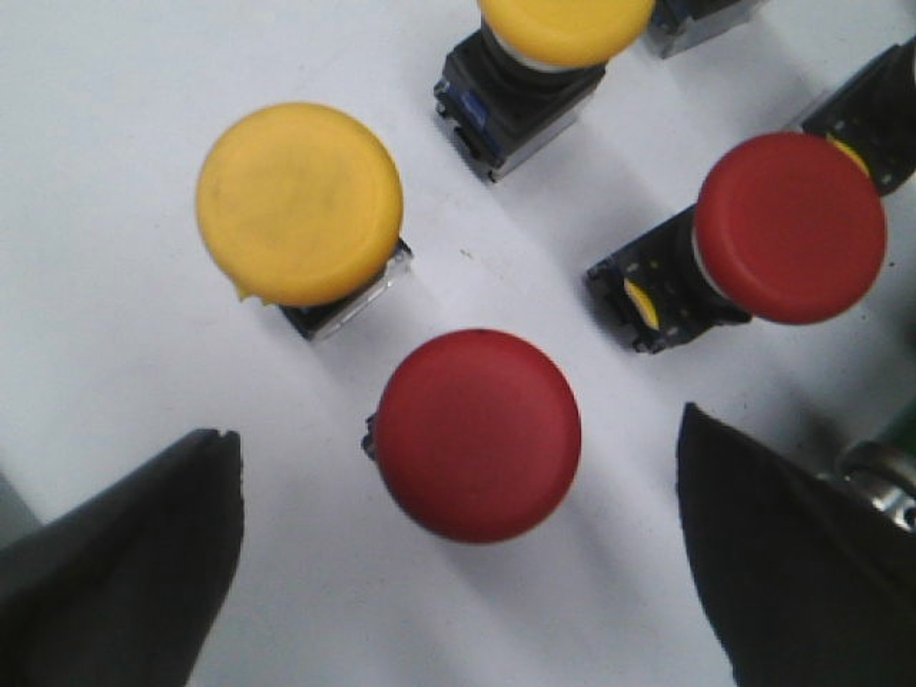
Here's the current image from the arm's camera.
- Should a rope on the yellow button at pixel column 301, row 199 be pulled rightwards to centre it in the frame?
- yes
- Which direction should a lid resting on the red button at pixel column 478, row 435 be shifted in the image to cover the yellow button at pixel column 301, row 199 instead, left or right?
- left
